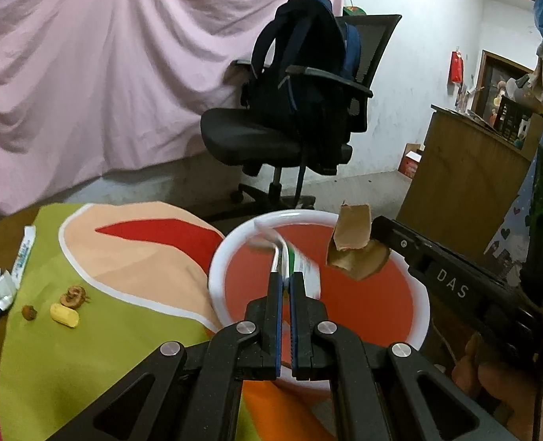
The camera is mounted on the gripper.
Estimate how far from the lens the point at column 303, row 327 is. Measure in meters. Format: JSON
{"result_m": 0.080}

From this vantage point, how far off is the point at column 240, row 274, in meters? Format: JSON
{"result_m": 0.304}

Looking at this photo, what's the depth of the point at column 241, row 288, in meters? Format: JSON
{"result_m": 0.295}

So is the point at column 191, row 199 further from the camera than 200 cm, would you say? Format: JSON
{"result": false}

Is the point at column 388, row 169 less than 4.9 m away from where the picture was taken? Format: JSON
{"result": true}

